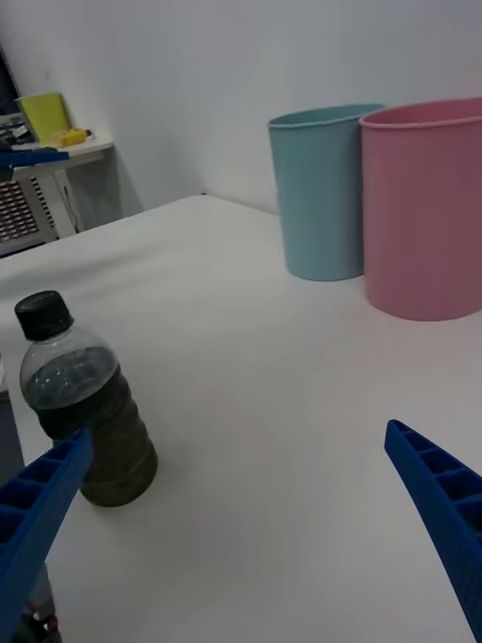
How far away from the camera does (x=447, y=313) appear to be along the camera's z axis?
18.32 inches

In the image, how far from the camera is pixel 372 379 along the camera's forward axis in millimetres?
407

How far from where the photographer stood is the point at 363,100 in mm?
602

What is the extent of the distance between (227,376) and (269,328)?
102 millimetres

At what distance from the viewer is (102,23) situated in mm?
1263

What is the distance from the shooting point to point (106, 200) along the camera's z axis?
6.978 feet

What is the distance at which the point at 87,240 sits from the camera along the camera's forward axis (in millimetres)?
949

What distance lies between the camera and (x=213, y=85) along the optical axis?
909mm

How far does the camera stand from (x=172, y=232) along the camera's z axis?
90.3cm

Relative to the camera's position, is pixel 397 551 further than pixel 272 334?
No

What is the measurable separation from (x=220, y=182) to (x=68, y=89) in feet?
4.445

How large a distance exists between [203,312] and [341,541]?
1.194 ft

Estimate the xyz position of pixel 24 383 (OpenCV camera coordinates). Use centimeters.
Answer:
(-14.2, 3.9, 26.2)

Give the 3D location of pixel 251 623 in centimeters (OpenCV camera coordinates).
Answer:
(0.9, 18.6, 24.2)

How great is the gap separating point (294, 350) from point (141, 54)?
1.110 metres

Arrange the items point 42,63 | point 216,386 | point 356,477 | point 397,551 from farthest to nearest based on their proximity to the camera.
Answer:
point 42,63 → point 216,386 → point 356,477 → point 397,551

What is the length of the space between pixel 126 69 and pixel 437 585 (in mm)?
1496

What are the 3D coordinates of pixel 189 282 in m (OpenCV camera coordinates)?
(-0.080, -0.070, 0.667)

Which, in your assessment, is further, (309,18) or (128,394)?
(309,18)

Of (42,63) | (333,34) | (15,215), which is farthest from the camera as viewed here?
(15,215)

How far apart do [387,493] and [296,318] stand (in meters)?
0.265

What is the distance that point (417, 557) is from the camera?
25.9 cm

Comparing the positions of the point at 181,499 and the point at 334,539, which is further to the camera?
the point at 181,499
